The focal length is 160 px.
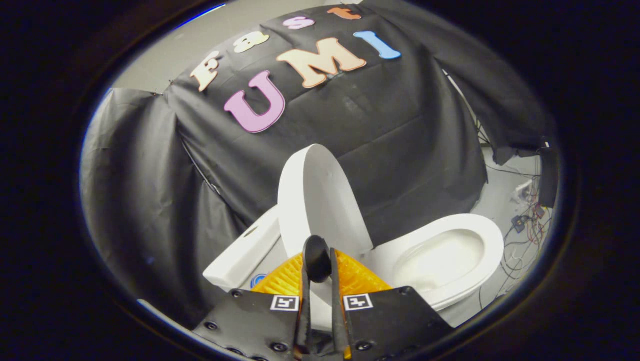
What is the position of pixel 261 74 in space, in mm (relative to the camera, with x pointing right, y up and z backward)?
(-289, 598, -543)

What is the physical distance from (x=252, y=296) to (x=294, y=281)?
0.035 metres

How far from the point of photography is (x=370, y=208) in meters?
0.781

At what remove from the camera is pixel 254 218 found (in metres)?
0.614

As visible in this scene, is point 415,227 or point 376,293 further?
point 415,227

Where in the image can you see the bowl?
(449, 250)

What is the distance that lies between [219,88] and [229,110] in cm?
18.1

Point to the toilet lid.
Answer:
(320,195)

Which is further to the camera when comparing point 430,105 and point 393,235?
point 393,235

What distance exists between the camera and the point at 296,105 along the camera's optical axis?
0.615 meters

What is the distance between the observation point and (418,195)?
29.12 inches

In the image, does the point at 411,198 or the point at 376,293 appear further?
the point at 411,198

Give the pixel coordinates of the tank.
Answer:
[245,253]

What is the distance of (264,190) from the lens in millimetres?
754

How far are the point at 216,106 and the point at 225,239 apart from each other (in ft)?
2.402

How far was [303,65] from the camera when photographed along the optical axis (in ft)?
1.708

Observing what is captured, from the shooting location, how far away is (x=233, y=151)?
0.697 meters

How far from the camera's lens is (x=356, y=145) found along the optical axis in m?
0.674

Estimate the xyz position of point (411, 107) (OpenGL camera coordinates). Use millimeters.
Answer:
(405, 415, -584)

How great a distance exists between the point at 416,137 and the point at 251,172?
806 mm
